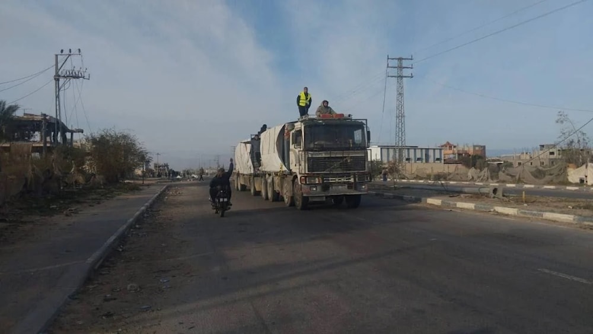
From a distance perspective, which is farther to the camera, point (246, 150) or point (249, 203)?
point (246, 150)

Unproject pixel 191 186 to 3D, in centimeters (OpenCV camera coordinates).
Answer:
(-1062, 198, 5028)

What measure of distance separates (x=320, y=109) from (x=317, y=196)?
3.71 meters

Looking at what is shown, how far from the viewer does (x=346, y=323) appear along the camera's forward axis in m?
5.43

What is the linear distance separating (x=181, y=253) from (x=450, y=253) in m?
5.39

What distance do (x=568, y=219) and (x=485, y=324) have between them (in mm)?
10558

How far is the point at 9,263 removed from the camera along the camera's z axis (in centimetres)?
870

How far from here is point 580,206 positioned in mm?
17453

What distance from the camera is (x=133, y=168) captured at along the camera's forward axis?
175ft

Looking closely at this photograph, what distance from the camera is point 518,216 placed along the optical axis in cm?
1564

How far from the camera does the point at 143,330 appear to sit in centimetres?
540

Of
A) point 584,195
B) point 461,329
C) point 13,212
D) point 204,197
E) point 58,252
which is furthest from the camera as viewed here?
point 204,197

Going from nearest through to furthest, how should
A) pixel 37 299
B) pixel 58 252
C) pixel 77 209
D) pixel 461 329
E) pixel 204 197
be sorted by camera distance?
pixel 461 329 → pixel 37 299 → pixel 58 252 → pixel 77 209 → pixel 204 197

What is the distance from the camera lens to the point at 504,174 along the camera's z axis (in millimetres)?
40688

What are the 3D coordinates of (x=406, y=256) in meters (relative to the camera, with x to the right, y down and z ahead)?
(2.02, 1.64, 9.10)

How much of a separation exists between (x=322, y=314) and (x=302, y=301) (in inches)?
24.5

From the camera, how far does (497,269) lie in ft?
25.9

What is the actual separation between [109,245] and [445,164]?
73201 millimetres

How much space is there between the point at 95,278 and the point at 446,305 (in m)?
5.55

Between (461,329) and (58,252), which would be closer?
(461,329)

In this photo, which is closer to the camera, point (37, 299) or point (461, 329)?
point (461, 329)

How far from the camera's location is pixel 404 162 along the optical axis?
68.8 m

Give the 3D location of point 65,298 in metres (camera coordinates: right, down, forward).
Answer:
(-3.05, 1.73, 6.55)
